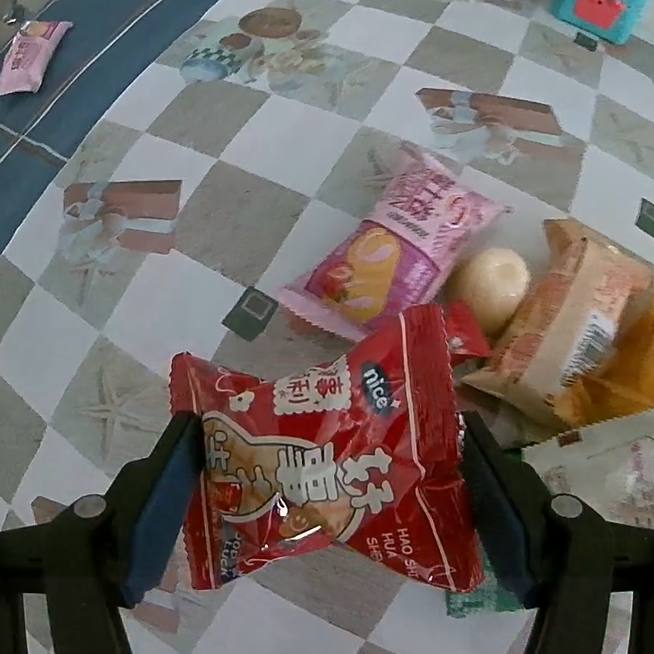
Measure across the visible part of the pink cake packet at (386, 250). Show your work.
Actual size ~ 4.4 cm
Edge pixels: (358, 226), (436, 293)
Apparent size = sqrt((436 - 358)**2 + (293 - 226)**2) = 103 px
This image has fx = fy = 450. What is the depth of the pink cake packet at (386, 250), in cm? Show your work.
Distance from the camera = focal length * actual size / apparent size = 450 * 4.4 / 103 = 19.2 cm
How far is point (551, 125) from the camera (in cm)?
24.6
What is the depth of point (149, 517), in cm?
7.3
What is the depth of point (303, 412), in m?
0.100
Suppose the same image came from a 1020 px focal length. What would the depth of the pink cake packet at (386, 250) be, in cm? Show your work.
Distance from the camera = focal length * actual size / apparent size = 1020 * 4.4 / 103 = 43.6 cm
